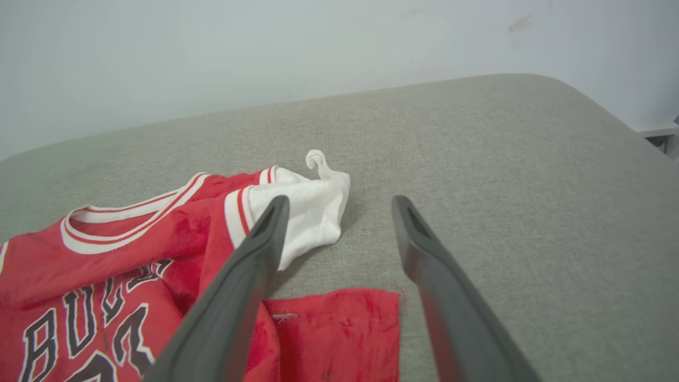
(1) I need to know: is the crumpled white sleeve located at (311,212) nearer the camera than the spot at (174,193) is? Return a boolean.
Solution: True
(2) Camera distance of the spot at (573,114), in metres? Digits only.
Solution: 0.297
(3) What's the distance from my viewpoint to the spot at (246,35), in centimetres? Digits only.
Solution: 50.2
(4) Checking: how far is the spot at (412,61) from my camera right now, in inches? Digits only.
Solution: 21.1
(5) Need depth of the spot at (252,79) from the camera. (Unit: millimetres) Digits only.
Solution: 560
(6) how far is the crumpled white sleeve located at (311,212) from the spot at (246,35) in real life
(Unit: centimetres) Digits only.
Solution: 46.5
